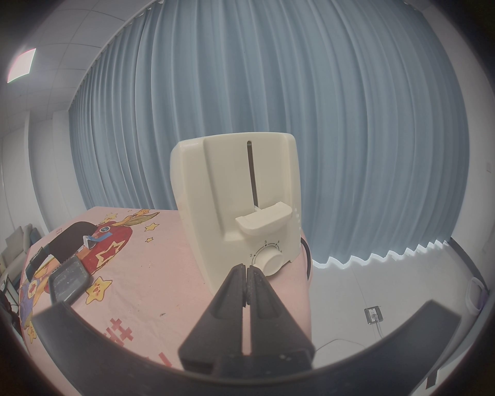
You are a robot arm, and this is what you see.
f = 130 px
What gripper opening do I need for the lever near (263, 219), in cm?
2.2 centimeters
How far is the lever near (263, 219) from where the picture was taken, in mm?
107 millimeters
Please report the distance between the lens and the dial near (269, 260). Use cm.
12.0 centimeters
